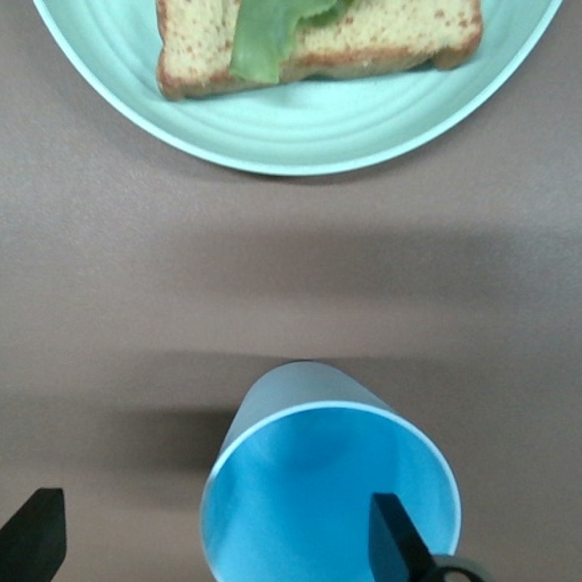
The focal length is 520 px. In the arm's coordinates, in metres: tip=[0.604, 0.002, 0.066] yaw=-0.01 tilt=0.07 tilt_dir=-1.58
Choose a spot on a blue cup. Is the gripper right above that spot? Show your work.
Blue cup: at (313, 445)
Where the gripper would land: (218, 520)
Error right in the image ≈ 0.039 m
Error up in the image ≈ -0.003 m
Image right, in the arm's axes = (cos(yaw), sin(yaw)) = (cos(-0.01), sin(-0.01)) = (1.000, -0.010)
Image up, in the arm's axes = (-sin(yaw), cos(yaw)) = (0.010, 1.000)
Move = error right × image right + error up × image up = 0.039 × (1.000, -0.010) + (-0.003) × (0.010, 1.000) = (0.039, -0.003) m
Target = tip + move = (0.604, 0.002) + (0.039, -0.003) = (0.643, -0.001) m
Length of the move = √(0.039² + (-0.003)²) = 0.039 m
Lined up (within 0.02 m)? 0.039 ≥ 0.02, so no
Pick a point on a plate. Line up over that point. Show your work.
Plate: at (313, 127)
Where the gripper would land: (218, 520)
Error right in the image ≈ 0.038 m
Error up in the image ≈ 0.132 m
Image right, in the arm's axes = (cos(yaw), sin(yaw)) = (cos(-0.01), sin(-0.01)) = (1.000, -0.010)
Image up, in the arm's axes = (-sin(yaw), cos(yaw)) = (0.010, 1.000)
Move = error right × image right + error up × image up = 0.038 × (1.000, -0.010) + 0.132 × (0.010, 1.000) = (0.039, 0.132) m
Target = tip + move = (0.604, 0.002) + (0.039, 0.132) = (0.643, 0.134) m
Length of the move = √(0.039² + 0.132²) = 0.138 m
Lined up before moving (within 0.02 m)? 0.138 ≥ 0.02, so no
